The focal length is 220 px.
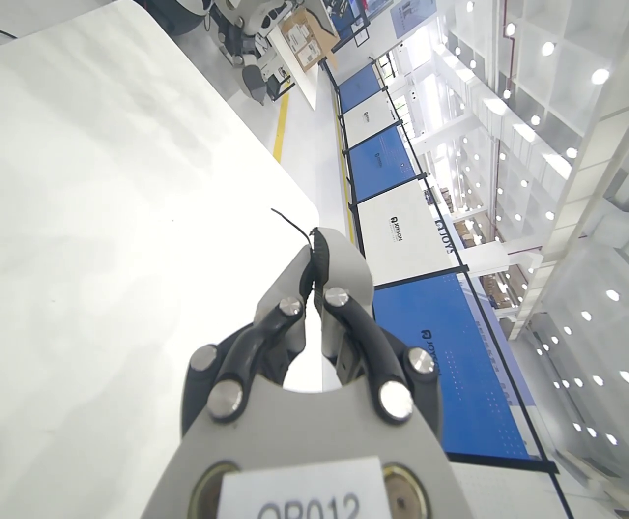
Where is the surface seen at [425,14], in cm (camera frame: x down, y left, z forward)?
(-382.7, -161.6, 366.2)

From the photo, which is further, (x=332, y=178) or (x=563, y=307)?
(x=563, y=307)

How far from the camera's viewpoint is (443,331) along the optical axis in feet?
5.31

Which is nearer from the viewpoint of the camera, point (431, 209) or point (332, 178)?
point (431, 209)

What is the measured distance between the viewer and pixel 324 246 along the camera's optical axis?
112 millimetres

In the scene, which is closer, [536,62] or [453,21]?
[536,62]

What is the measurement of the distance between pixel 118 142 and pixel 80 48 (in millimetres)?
121

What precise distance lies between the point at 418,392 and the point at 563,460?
6644mm

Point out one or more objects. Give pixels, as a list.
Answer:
- zip tie (291,223)

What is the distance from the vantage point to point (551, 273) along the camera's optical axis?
3.82 meters

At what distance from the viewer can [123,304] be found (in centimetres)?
23.0

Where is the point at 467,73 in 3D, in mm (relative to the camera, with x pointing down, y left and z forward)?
(-3249, -2644, 4188)

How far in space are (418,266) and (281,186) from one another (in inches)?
73.05

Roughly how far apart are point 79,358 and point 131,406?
0.217ft

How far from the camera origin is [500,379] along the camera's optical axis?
1.33m

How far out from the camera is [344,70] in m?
4.20

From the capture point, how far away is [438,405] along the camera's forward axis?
0.202 ft

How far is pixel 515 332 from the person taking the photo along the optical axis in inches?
193.06
